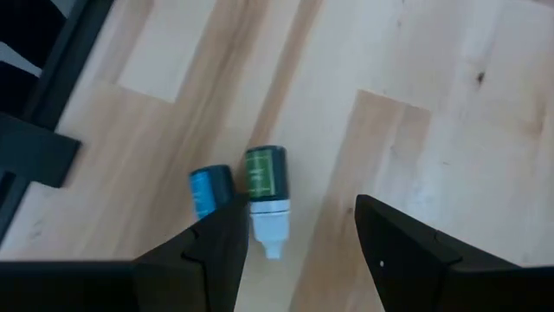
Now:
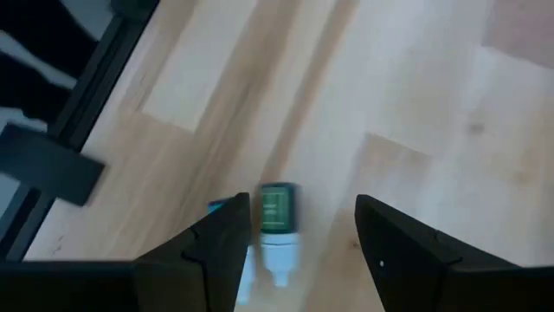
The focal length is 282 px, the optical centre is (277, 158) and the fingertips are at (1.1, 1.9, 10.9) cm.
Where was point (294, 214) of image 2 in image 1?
[284, 177]
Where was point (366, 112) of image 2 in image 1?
[358, 68]
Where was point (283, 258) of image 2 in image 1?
[274, 228]
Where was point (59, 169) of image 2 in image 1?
[32, 151]
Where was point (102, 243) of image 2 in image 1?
[84, 226]
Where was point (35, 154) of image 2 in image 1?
[5, 137]
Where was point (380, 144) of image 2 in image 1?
[375, 102]
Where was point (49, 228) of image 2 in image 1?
[26, 213]
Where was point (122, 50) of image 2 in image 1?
[92, 23]
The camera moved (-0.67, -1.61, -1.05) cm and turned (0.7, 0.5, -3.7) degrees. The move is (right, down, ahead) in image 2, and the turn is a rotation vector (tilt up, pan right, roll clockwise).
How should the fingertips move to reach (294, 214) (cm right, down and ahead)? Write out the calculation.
Same point in image 1: (284, 177)
Lens distortion: small
With the camera's turn undone = (284, 177) rotated by (-0.7, -0.5, 3.7) degrees = (280, 181)
Disparity in y = 181 − 214 = -33 px
Pixels from centre = 181 − 158 = 23 px
Depth = (focal length × move down − pixels from centre × move ahead) ÷ disparity = (282 × (-1.61) − 23 × (-1.05)) ÷ (-33) = (-454.02 − (-24.15)) ÷ (-33) = -429.87 ÷ (-33) = 13.0 cm
Right of the camera = (x − centre x) × depth ÷ focal length = (294 − 277) × 13.0 ÷ 282 = 0.8 cm
Down from the camera = (y − centre y) × depth ÷ focal length = (214 − 158) × 13.0 ÷ 282 = 2.6 cm
Offset = (right, down, depth) − fingertips = (0.8, 2.6, 13.0) − (1.1, 1.9, 10.9) = (-0.3, 0.7, 2.1) cm
Between the fingers? no
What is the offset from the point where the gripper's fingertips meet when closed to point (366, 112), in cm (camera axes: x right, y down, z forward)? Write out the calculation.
Same point in image 1: (358, 68)
Lens distortion: small
With the camera's turn undone = (358, 68) rotated by (-0.7, -0.5, 3.7) degrees = (361, 77)
Disparity in y = 77 − 112 = -35 px
Pixels from centre = 77 − 158 = -81 px
Depth = (focal length × move down − pixels from centre × move ahead) ÷ disparity = (282 × (-1.61) − (-81) × (-1.05)) ÷ (-35) = (-454.02 − 85.05) ÷ (-35) = -539.07 ÷ (-35) = 15.4 cm
Right of the camera = (x − centre x) × depth ÷ focal length = (366 − 277) × 15.4 ÷ 282 = 4.9 cm
Down from the camera = (y − centre y) × depth ÷ focal length = (112 − 158) × 15.4 ÷ 282 = -2.5 cm
Offset = (right, down, depth) − fingertips = (4.9, -2.5, 15.4) − (1.1, 1.9, 10.9) = (3.8, -4.4, 4.5) cm
Between the fingers? no
